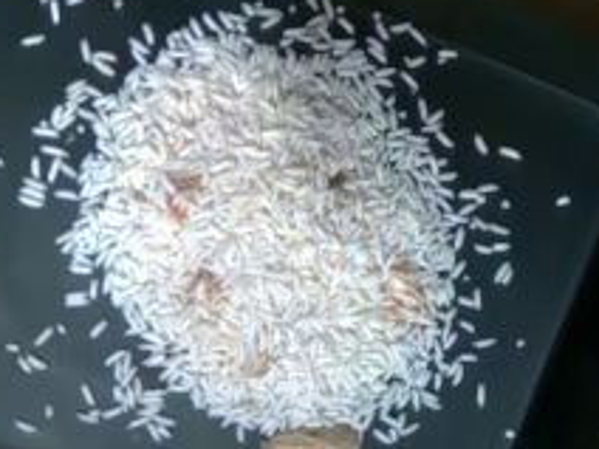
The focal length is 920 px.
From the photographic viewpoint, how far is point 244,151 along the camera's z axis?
25.5cm

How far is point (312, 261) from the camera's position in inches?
10.14

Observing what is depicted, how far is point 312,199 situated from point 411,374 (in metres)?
0.062

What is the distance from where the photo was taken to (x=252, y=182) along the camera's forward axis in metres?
0.254

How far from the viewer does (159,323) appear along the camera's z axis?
0.267m

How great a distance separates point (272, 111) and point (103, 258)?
0.063m

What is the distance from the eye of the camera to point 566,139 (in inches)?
10.48

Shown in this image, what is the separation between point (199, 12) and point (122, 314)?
87 millimetres

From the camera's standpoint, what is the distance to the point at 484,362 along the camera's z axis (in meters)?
0.274

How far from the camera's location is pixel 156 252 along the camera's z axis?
26.3cm

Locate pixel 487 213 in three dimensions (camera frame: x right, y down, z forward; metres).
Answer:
(0.056, -0.003, 0.269)

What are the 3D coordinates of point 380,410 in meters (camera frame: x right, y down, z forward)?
(0.025, 0.055, 0.274)

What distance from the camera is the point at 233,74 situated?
0.847 ft

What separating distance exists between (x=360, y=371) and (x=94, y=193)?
90 millimetres

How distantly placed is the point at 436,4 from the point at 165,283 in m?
0.107

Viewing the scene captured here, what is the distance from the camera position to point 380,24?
0.262 meters

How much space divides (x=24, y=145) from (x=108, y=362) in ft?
0.213

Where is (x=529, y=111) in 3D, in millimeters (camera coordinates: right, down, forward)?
(68, -33, 265)
